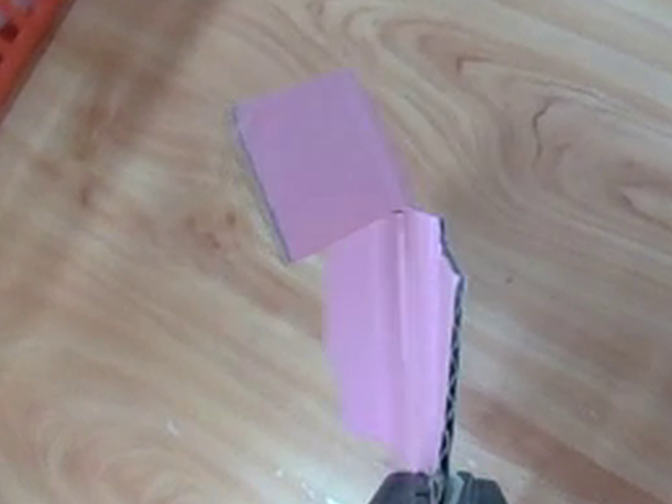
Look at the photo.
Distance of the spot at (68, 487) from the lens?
around 17.7 in
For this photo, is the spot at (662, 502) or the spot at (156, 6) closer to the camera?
the spot at (662, 502)
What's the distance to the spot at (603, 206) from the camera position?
around 14.9 in
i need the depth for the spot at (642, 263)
around 14.4 in
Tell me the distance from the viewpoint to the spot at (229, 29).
around 19.0 in
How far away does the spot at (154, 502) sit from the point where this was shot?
around 16.9 in
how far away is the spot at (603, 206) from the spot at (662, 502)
around 4.1 in
